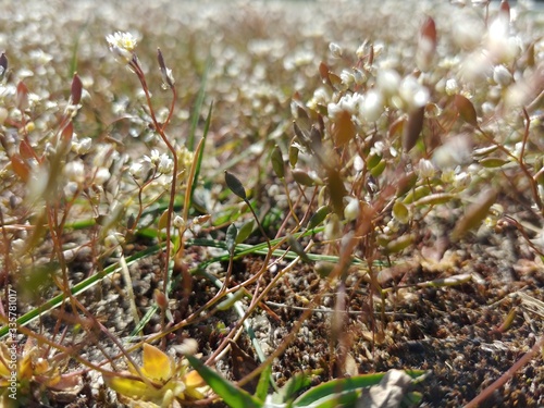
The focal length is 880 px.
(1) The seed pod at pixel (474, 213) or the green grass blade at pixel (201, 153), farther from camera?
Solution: It would be the green grass blade.
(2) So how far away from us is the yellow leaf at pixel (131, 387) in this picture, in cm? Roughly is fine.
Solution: About 13 centimeters.
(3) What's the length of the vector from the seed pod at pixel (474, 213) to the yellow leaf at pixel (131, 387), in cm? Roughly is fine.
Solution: It comes to 6 centimeters.
